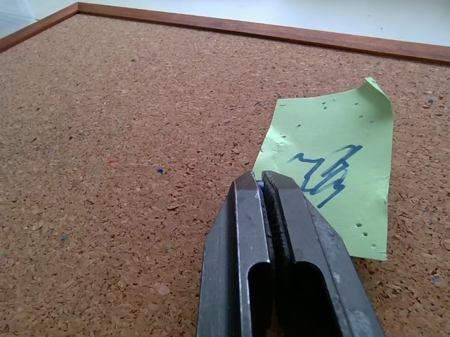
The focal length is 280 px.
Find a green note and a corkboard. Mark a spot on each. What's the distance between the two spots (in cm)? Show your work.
Green note: at (328, 142), depth ≈ 11.9 cm
Corkboard: at (110, 101), depth ≈ 16.2 cm
Difference in the image plane ≈ 11.5 cm
Depth difference = 16.2 − 11.9 = 4.3 cm
Straight-line distance = √(difference in the image plane² + depth difference²) = √(11.5² + 4.3²) = 12.3 cm
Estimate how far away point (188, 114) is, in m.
0.147
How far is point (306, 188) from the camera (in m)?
0.106
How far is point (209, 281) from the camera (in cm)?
5.8
